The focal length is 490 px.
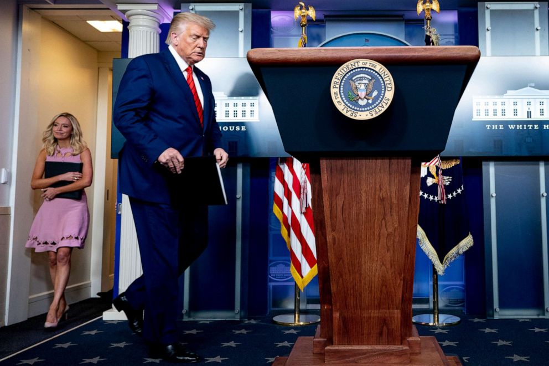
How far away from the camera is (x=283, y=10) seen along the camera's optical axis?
11.3 feet

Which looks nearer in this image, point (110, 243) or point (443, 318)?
point (443, 318)

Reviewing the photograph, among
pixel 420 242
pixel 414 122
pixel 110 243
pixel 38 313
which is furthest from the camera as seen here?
pixel 110 243

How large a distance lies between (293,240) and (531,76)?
1.84 metres

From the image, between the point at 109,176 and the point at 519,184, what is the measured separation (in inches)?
137

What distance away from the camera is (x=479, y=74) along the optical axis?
3.11 m

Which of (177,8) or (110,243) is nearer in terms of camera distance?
(177,8)

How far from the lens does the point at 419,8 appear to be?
4.74 ft

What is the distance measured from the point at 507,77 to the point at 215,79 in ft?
6.16

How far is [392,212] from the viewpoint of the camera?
1.26 meters

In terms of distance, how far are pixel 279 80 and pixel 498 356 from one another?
1.58 m

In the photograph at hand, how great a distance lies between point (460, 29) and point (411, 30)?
32 centimetres

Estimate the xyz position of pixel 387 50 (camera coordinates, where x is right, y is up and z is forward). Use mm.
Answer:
(284, 334, 1225)

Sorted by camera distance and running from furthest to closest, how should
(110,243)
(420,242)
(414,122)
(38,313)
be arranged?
1. (110,243)
2. (38,313)
3. (420,242)
4. (414,122)

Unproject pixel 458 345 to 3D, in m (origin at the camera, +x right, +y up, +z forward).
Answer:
(0.87, -0.77, 2.30)

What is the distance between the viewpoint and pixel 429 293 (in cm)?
334

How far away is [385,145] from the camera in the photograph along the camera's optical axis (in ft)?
4.11

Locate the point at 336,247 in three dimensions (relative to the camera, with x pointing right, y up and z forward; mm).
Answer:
(161, -169, 1274)

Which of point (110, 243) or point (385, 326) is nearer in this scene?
point (385, 326)

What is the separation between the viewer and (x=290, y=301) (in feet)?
10.9

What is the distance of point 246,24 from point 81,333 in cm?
217

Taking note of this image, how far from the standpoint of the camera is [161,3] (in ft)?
10.8

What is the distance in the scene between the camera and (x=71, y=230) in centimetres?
317
